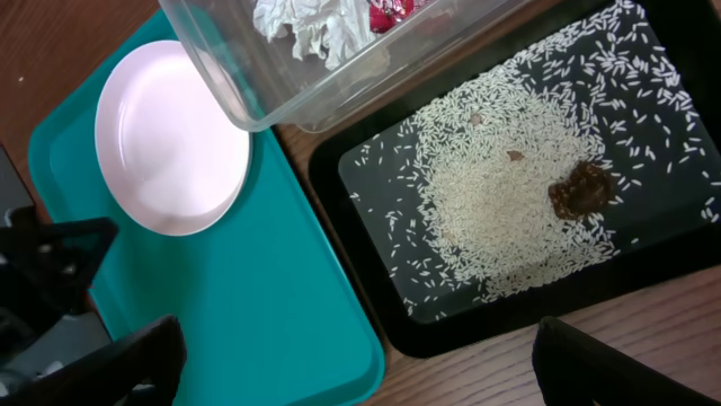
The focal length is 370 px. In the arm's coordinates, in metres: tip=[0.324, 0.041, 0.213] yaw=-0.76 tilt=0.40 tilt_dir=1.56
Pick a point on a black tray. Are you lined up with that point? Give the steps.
Black tray: at (687, 27)
Where the gripper would land: (432, 210)
Gap right in the image ≈ 0.160 m
Gap up in the image ≈ 0.130 m
Image right, in the arm's axes = (cos(yaw), sin(yaw)) = (cos(-0.76), sin(-0.76)) = (0.725, -0.689)
Image up, in the arm's axes = (-sin(yaw), cos(yaw)) = (0.689, 0.725)
Move = gap right × image right + gap up × image up = 0.160 × (0.725, -0.689) + 0.130 × (0.689, 0.725) = (0.206, -0.016) m
Goal = tip + move = (0.324, 0.041) + (0.206, -0.016) = (0.530, 0.025) m
Length of the move = √(0.206² + (-0.016)²) = 0.207 m
Lined up (within 0.02 m)? 0.207 ≥ 0.02, so no
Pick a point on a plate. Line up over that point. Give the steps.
Plate: at (171, 146)
Where the gripper would land: (432, 210)
Gap right in the image ≈ -0.261 m
Gap up in the image ≈ 0.051 m
Image right, in the arm's axes = (cos(yaw), sin(yaw)) = (cos(-0.76), sin(-0.76)) = (0.725, -0.689)
Image up, in the arm's axes = (-sin(yaw), cos(yaw)) = (0.689, 0.725)
Move = gap right × image right + gap up × image up = -0.261 × (0.725, -0.689) + 0.051 × (0.689, 0.725) = (-0.154, 0.217) m
Goal = tip + move = (0.324, 0.041) + (-0.154, 0.217) = (0.170, 0.258) m
Length of the move = √((-0.154)² + 0.217²) = 0.266 m
Lined up already (within 0.02 m)? 0.266 ≥ 0.02, so no
